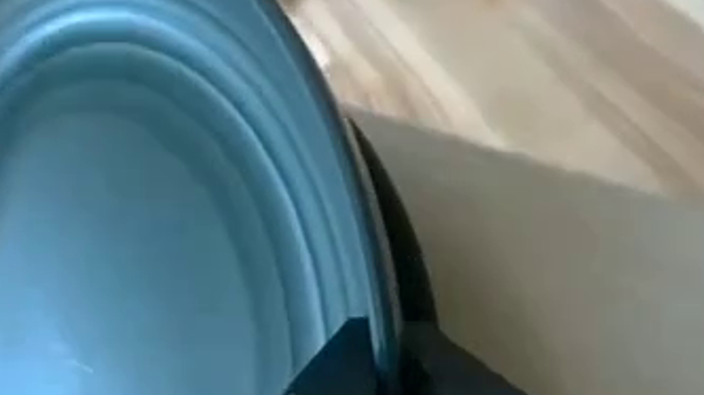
Input: Depth of the point at (x=525, y=144) from the viewer? Give it in centimetres. No need to be exact. Digits only.
Output: 32
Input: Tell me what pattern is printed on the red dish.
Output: The dish is blue, with no printed pattern visible.
Input: Report the depth value at the point at (x=527, y=11). Give it in centimetres. No need to be exact. Digits only.
Output: 35
Input: Camera distance of the spot at pixel (x=669, y=313)? Give it in centimetres. No need to be exact. Digits only.
Output: 25
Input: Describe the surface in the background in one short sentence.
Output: It is a light surface with a wood-grain pattern, partly in shadow.
Input: Guess how far the point at (x=495, y=284) is from the lens. Give it in centimetres. No need to be exact. Digits only.
Output: 30
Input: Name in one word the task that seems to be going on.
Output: Grasping
